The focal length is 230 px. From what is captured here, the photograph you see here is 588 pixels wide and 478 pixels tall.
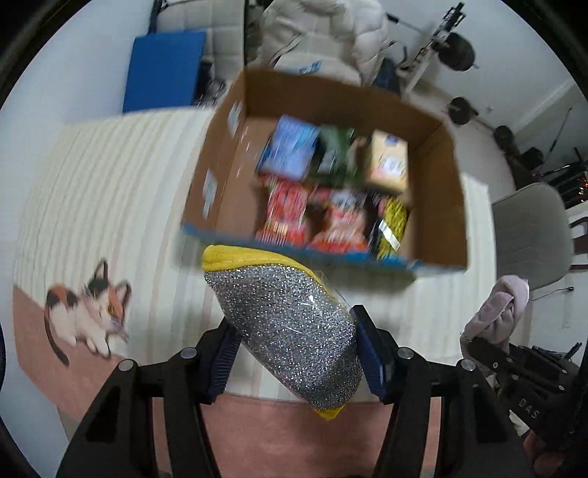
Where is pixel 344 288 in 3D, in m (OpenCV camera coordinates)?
(0.068, 0.055, 0.305)

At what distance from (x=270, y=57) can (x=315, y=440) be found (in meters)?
1.34

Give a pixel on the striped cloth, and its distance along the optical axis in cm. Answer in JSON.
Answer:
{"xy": [110, 176], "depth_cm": 29.4}

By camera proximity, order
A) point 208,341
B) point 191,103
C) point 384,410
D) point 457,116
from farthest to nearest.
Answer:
point 457,116 → point 191,103 → point 384,410 → point 208,341

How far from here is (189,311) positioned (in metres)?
0.27

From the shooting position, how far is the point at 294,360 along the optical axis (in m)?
0.09

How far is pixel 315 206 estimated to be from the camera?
29.3cm

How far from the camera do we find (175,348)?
25.8cm

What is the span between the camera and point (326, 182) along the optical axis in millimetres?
304

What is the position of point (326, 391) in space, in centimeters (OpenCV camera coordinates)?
(1.5, 6.7, 9.1)

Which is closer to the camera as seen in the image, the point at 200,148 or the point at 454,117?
the point at 200,148

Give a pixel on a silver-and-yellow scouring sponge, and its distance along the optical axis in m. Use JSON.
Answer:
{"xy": [290, 331], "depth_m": 0.092}

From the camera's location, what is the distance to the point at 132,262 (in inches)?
10.77

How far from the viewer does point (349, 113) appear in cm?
31.6

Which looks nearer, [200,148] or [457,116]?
[200,148]

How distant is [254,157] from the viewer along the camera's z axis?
0.32 m

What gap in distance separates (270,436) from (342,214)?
33.9 centimetres

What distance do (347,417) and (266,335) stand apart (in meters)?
0.29

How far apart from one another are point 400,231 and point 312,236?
12.8 cm

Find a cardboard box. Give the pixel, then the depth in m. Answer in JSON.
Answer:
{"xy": [433, 191], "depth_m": 0.291}
